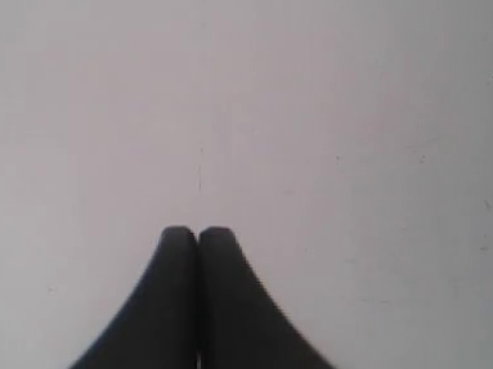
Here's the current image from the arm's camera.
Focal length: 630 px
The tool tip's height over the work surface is 0.18 meters.
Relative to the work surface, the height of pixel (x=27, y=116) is 0.00 meters.
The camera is 0.31 meters above the work surface.
